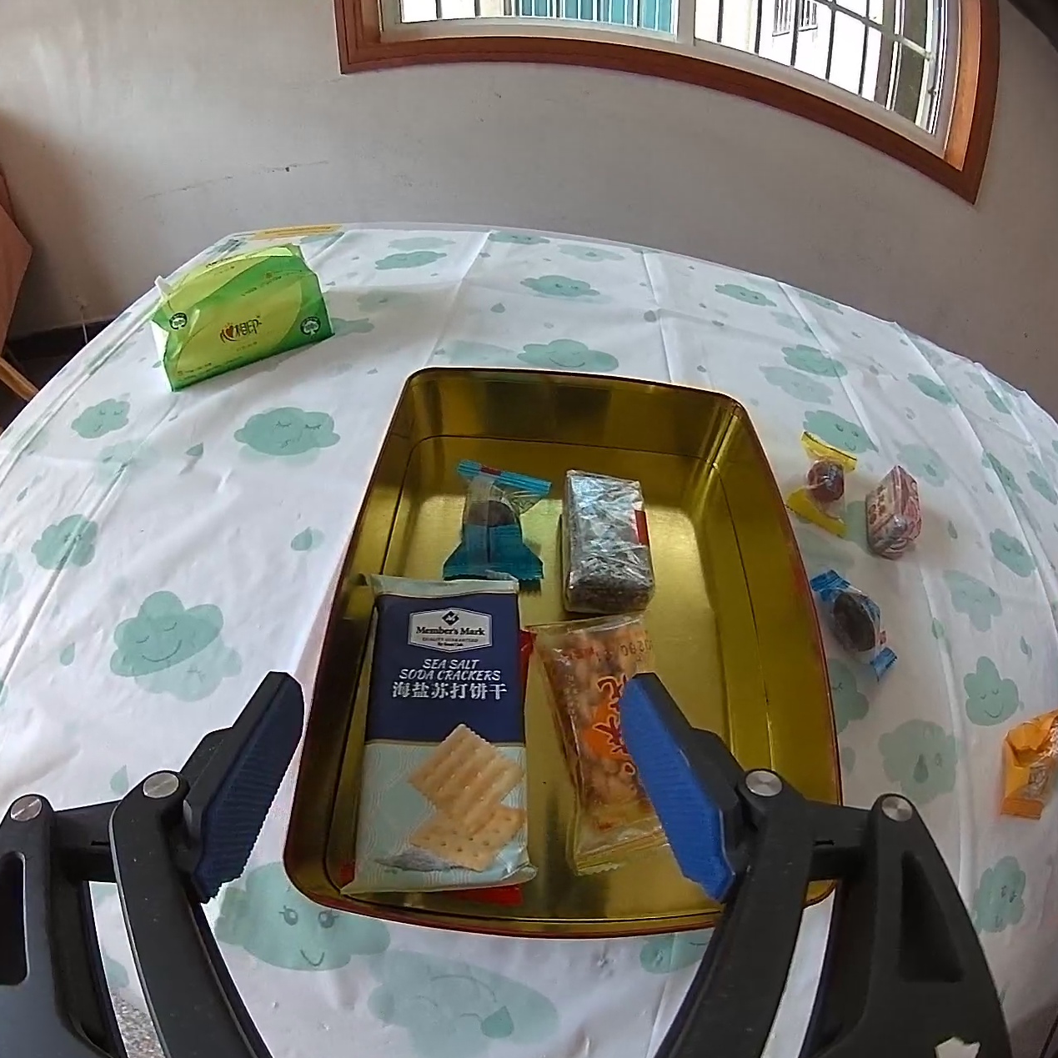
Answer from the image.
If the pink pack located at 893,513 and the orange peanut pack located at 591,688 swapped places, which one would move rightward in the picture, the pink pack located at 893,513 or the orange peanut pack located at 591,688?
The orange peanut pack

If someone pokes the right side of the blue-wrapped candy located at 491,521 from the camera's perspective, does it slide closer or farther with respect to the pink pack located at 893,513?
Farther

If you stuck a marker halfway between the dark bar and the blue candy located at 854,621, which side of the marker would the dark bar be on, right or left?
Left

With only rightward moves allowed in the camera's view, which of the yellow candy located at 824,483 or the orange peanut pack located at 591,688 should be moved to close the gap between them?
The orange peanut pack

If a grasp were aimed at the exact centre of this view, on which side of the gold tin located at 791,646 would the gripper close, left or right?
Left

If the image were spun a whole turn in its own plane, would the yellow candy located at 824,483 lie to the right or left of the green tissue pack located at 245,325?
Right

